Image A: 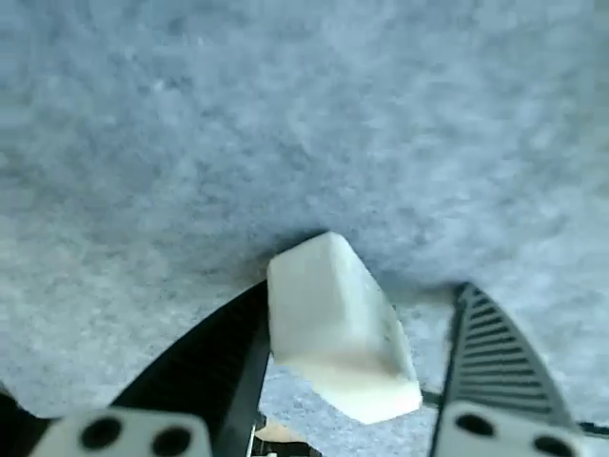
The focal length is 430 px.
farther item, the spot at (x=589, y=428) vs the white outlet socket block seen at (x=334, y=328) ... The spot at (x=589, y=428).
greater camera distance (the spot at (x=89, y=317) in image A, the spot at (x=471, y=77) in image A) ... The spot at (x=89, y=317) in image A.
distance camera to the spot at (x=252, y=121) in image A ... 8.5 centimetres.
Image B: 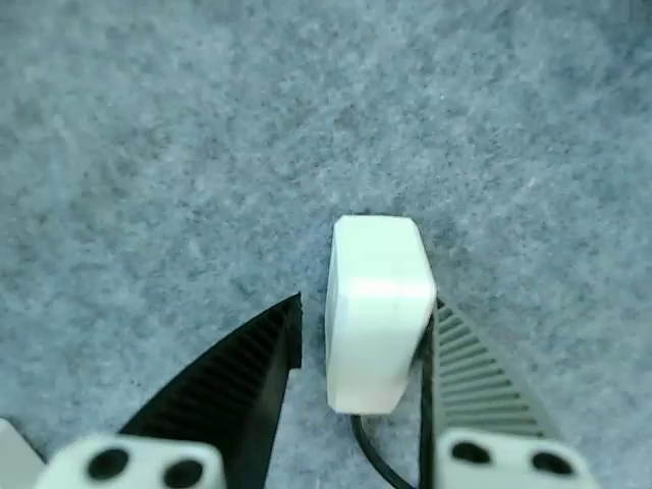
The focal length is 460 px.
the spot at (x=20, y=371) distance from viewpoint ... 14.2 centimetres.
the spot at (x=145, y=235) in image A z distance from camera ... 11.3 centimetres.
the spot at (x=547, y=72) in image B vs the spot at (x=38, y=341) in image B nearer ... The spot at (x=547, y=72) in image B.
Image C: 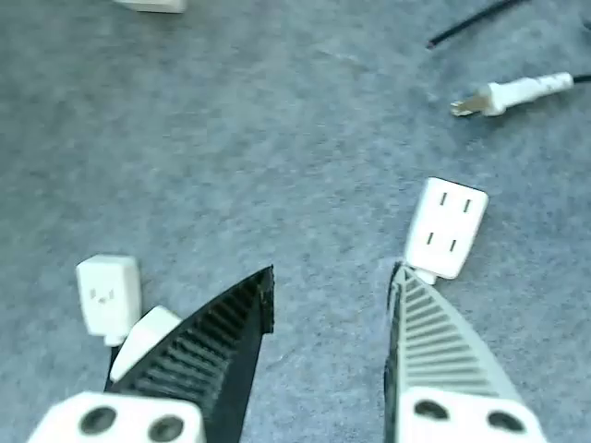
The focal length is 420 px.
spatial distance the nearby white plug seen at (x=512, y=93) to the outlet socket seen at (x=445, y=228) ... 7.2 centimetres.
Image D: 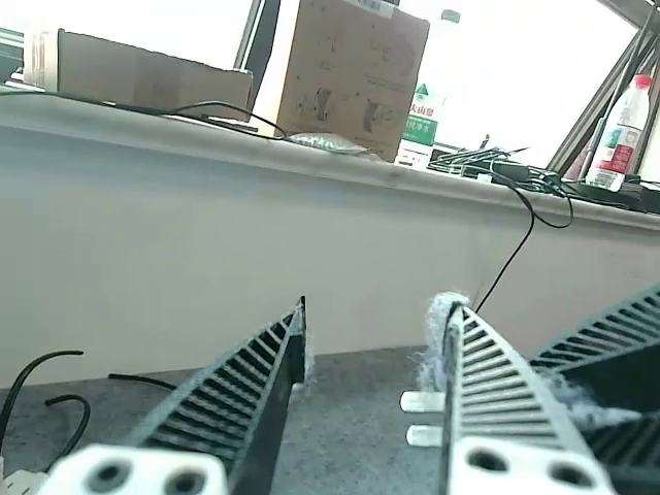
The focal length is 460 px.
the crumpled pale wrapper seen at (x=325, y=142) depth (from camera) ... 51.5 centimetres.
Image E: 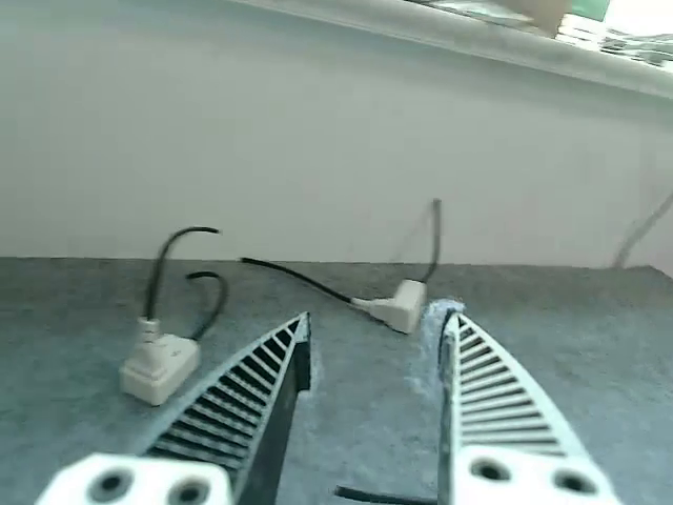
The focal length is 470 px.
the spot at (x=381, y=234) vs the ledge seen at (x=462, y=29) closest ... The ledge seen at (x=462, y=29).
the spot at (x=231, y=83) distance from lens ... 41.4 centimetres.
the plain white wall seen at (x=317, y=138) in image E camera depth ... 46.2 centimetres.
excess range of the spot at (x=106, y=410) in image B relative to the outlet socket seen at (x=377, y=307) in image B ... 5.0 centimetres.
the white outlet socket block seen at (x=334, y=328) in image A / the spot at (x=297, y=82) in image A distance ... 4.9 centimetres.
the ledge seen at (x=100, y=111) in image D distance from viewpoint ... 40.2 centimetres.
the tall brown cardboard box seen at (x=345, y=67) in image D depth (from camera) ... 50.0 centimetres.
